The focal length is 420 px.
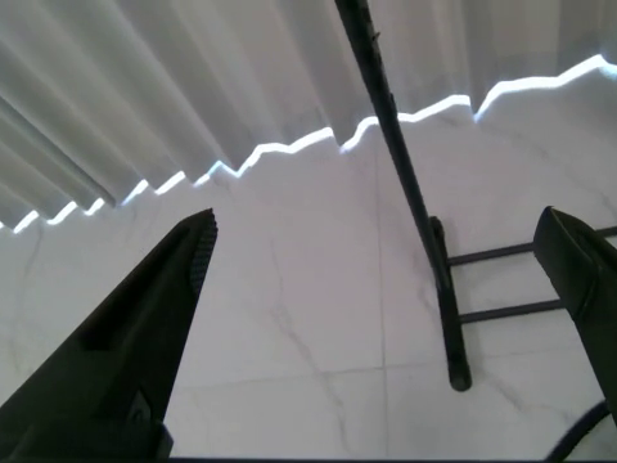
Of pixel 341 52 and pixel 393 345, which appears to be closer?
pixel 393 345

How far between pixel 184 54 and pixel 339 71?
431 mm

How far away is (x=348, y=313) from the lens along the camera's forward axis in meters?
0.951

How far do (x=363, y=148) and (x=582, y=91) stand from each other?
2.038 ft

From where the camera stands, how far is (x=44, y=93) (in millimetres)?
1280

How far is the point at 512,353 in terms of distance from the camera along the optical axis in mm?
763

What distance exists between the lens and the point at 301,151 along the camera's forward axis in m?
1.373

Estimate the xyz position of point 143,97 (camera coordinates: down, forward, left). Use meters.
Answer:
(-0.397, 1.276, 0.484)

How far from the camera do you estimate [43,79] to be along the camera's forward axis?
1242 millimetres

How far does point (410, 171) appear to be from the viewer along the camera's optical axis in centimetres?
61.1

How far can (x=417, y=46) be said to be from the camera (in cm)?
113.2

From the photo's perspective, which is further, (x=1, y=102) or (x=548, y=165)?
(x=1, y=102)

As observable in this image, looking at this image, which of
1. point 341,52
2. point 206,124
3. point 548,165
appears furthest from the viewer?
point 206,124

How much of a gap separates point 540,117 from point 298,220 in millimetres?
715

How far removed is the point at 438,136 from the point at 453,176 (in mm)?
165

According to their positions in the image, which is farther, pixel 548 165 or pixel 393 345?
pixel 548 165

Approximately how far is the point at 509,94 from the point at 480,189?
0.363 meters

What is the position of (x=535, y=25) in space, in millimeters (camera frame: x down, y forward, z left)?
(-543, 1051, -596)

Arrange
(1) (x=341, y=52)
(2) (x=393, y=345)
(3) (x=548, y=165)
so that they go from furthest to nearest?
(1) (x=341, y=52), (3) (x=548, y=165), (2) (x=393, y=345)

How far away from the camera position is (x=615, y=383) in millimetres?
150

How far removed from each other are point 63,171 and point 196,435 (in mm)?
1079

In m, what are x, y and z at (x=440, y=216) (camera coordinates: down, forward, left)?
(-0.036, 1.018, -0.328)

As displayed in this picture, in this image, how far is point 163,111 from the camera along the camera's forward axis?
51.78 inches
